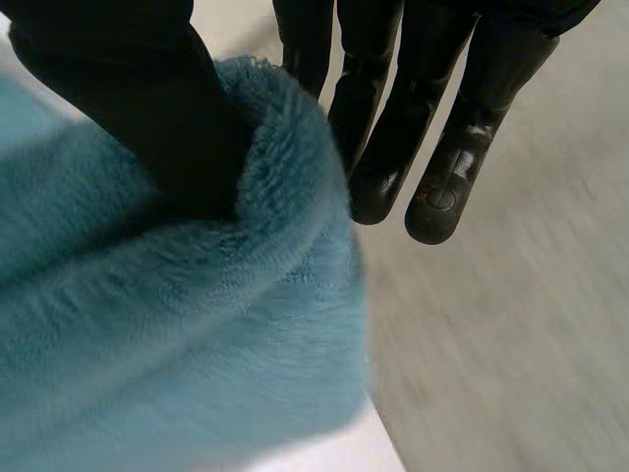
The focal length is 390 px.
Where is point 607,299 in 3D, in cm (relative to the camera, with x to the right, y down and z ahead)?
(39.0, 8.8, 50.4)

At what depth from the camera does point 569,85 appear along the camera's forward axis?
566mm

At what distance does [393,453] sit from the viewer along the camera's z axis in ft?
1.838

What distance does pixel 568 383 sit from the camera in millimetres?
506

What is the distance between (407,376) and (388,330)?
0.072 meters

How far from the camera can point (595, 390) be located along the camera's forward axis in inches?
19.42

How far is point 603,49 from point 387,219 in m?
0.393

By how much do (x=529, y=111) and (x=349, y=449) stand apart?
0.542m

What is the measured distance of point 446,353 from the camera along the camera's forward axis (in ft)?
1.884

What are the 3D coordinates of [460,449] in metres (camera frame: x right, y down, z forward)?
(0.212, 0.308, 0.544)

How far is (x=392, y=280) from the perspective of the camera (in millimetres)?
626

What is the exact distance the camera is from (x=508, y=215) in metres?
0.571

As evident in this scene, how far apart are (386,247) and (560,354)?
0.282 m

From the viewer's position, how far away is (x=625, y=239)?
1.663 feet

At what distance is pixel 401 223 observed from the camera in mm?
637

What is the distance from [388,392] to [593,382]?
10.65 inches

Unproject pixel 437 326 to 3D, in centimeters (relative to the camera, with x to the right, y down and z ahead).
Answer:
(19.2, 14.3, 58.6)

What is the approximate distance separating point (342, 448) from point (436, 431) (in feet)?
0.621
